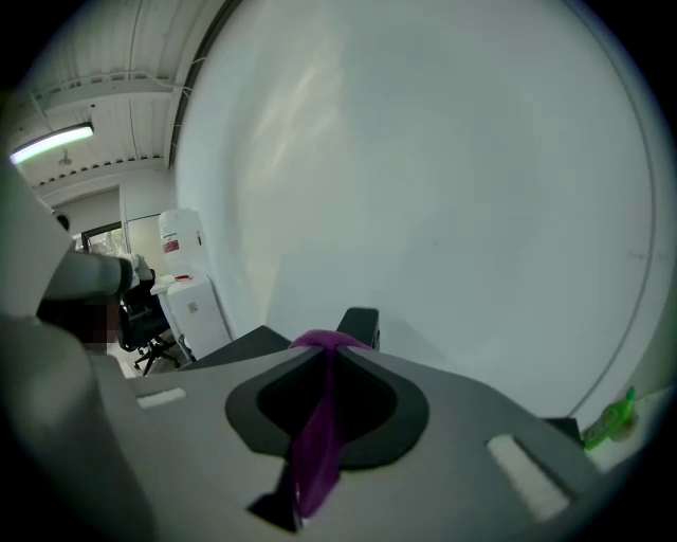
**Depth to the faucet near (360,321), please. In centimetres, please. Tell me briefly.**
I'd estimate 16.1 cm.

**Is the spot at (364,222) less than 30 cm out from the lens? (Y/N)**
Y

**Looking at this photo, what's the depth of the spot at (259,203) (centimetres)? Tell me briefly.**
Around 33.2 cm.

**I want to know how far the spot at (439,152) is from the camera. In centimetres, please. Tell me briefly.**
It's 12.8 cm away.

